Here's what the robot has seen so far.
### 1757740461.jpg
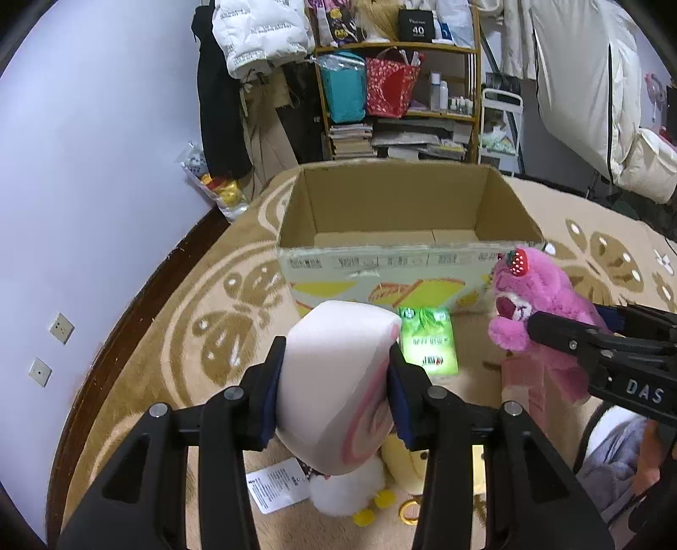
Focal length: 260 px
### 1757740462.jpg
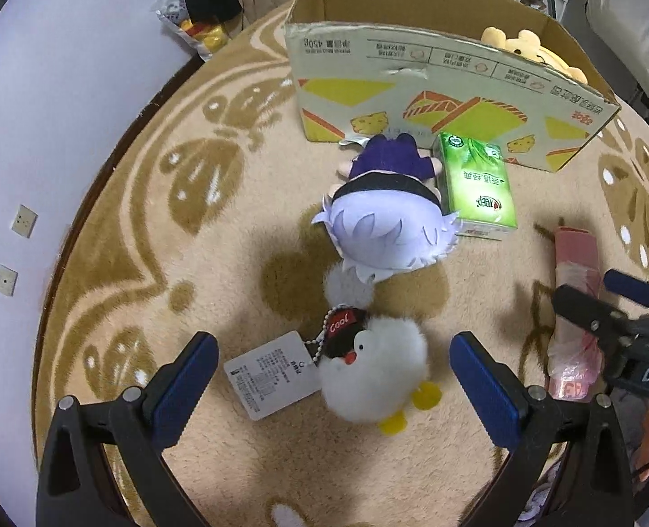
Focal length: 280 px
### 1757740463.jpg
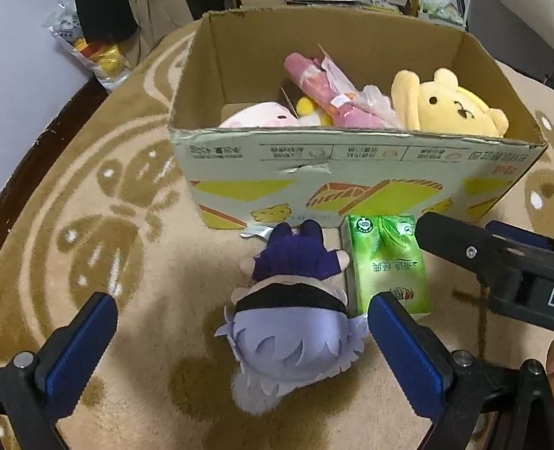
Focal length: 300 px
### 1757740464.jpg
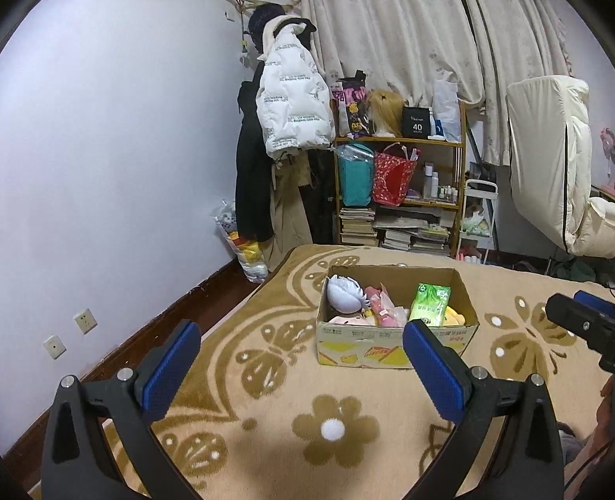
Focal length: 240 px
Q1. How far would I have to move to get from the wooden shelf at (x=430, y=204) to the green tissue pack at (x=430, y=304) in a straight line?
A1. It's about 0.985 metres.

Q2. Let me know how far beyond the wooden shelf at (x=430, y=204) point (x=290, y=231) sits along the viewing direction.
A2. Point (x=290, y=231) sits 0.211 metres further back.

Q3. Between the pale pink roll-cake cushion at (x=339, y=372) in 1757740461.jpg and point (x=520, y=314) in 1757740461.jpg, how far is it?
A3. Around 0.128 metres, point to point.

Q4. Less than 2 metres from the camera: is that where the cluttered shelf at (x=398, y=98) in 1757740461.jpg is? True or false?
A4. true

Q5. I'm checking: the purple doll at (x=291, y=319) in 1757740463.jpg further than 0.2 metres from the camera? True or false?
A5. false

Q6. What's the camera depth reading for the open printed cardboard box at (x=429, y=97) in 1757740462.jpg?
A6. Close to 0.146 metres.

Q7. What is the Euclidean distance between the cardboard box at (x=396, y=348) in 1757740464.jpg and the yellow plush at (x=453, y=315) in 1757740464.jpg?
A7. 0.115 metres

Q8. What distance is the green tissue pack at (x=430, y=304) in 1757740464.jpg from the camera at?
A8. I'd say 0.320 metres.

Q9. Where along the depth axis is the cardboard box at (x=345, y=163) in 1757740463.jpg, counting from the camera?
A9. 0.155 metres or so.

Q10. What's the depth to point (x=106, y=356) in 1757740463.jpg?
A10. Maybe 0.177 metres.

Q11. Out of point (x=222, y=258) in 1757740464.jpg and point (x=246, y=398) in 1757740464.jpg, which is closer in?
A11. Point (x=246, y=398) in 1757740464.jpg.

